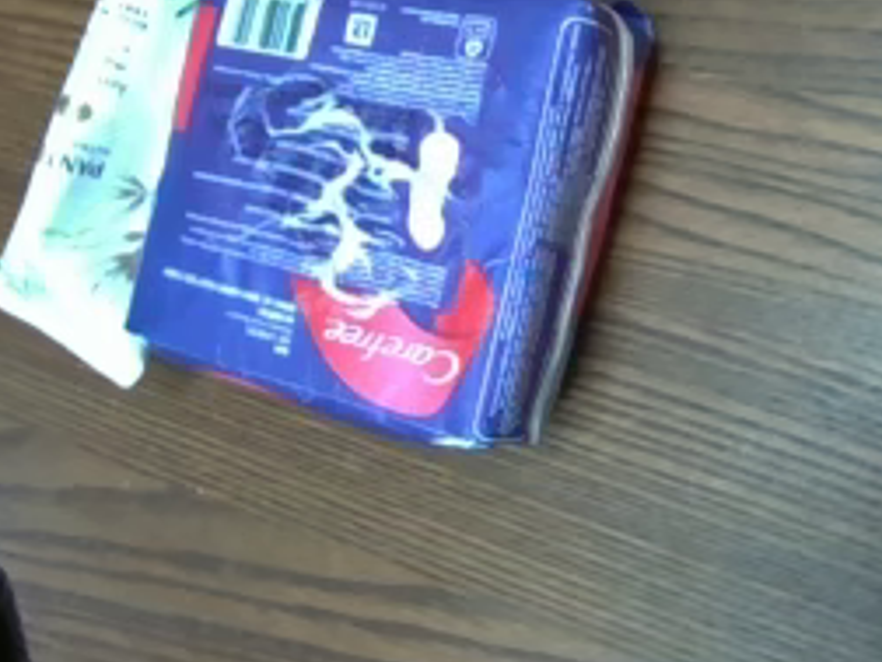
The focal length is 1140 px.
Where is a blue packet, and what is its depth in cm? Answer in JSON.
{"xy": [411, 99], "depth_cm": 29.4}
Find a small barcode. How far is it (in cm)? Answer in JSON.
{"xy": [271, 12], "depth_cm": 31.4}
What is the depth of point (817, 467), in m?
0.301
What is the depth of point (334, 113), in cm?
30.2
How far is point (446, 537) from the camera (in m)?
0.341
